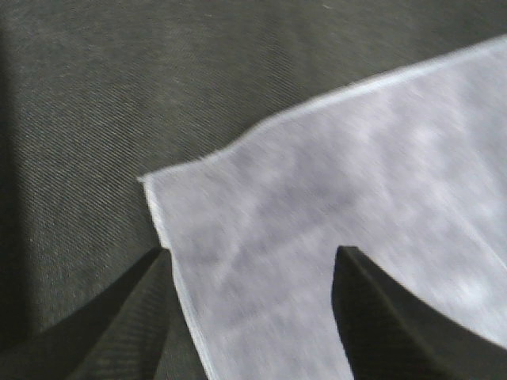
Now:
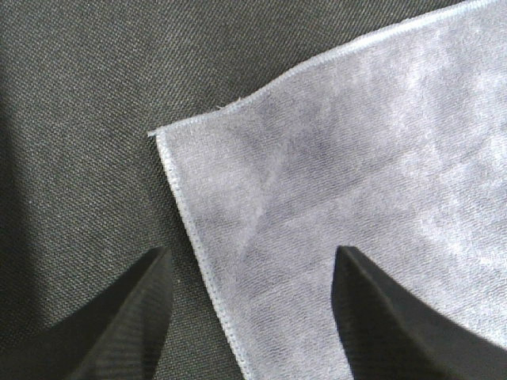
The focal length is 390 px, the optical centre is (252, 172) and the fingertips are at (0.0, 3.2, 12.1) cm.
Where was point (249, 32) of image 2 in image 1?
[228, 94]
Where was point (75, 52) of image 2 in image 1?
[78, 110]
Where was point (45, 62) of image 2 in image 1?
[52, 119]
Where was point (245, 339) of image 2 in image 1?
[222, 371]
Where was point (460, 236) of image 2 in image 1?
[413, 271]
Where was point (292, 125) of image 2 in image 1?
[263, 173]
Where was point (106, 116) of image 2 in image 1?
[102, 164]
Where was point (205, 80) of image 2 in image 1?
[189, 133]
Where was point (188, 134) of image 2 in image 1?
[172, 181]
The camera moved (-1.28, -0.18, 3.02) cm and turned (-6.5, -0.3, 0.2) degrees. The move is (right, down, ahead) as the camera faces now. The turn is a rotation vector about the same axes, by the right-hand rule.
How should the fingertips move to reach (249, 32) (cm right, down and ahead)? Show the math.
In image 1: (228, 94)
Lens distortion: small
With the camera's turn undone = (228, 94) rotated by (6.5, 0.3, -0.2) degrees = (229, 47)
Parallax in x = 229 - 249 = -20 px
Pixels from centre = 229 - 252 = -23 px
Depth = (focal length · move right - pixels from centre · move ahead) / parallax = (390 · (-1.28) - (-23) · 3.02) / (-20) = (-499.2 - (-69.46)) / (-20) = -429.74 / (-20) = 21.5 cm
Right of the camera = (x - centre x) · depth / focal length = (249 - 252) · 21.5 / 390 = -0.2 cm
Down from the camera = (y - centre y) · depth / focal length = (32 - 172) · 21.5 / 390 = -7.7 cm
From the fingertips = (right, down, depth) - fingertips = (-0.2, -7.7, 21.5) - (0.0, 3.2, 12.1) = (-0.2, -10.9, 9.4) cm
Would the fingertips close on that exact spot? no
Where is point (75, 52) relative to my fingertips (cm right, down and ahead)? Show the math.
In image 1: (78, 110)
Lens distortion: small, but the shift is too small to rely on once the turn is undone
Depth by eye ≈ 21.4 cm
Right of the camera = (x - centre x) · depth / focal length = (75 - 252) · 21.4 / 390 = -9.7 cm
Down from the camera = (y - centre y) · depth / focal length = (52 - 172) · 21.4 / 390 = -6.6 cm
From the fingertips = (right, down, depth) - fingertips = (-9.7, -6.6, 21.4) - (0.0, 3.2, 12.1) = (-9.7, -9.8, 9.3) cm
Would the fingertips close on that exact spot? no
